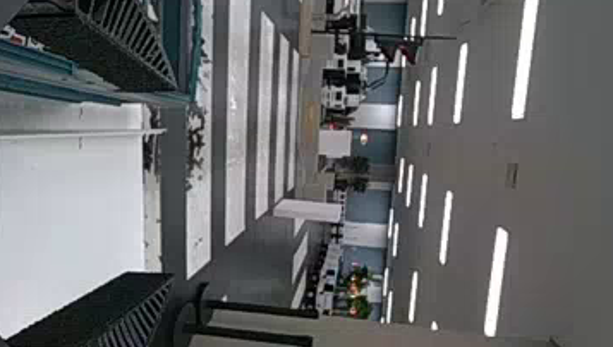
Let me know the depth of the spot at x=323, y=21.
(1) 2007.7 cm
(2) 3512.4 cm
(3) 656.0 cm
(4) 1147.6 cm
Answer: (3) 656.0 cm
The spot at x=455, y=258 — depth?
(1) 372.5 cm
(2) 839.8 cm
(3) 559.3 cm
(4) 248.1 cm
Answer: (3) 559.3 cm
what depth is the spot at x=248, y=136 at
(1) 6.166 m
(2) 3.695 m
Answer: (2) 3.695 m
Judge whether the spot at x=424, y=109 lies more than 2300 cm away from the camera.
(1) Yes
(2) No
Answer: (2) No
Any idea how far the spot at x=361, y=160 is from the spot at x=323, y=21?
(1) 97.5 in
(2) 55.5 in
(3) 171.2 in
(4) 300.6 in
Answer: (4) 300.6 in
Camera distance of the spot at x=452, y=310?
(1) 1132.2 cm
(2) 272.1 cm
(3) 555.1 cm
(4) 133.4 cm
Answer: (3) 555.1 cm
